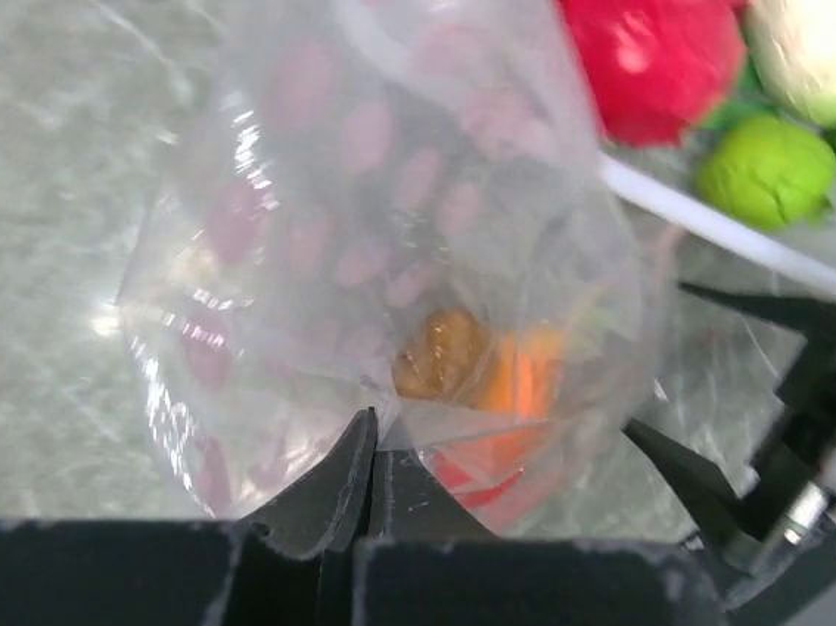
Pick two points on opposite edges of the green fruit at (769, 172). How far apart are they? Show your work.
Physical size ≈ 6.8 cm
Opposite edges: (718, 147), (828, 202)
Size in the image = √((828 − 718)² + (202 − 147)²) = 123 px
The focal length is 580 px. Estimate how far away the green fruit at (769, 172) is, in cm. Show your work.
Depth = focal length × physical size / size in the image = 580 × 6.8 / 123 = 32.1 cm
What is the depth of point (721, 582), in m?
0.452
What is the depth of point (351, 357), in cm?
29.7
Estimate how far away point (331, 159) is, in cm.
30.0
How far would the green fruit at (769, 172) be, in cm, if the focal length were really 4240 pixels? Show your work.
Depth = focal length × physical size / size in the image = 4240 × 6.8 / 123 = 234.4 cm
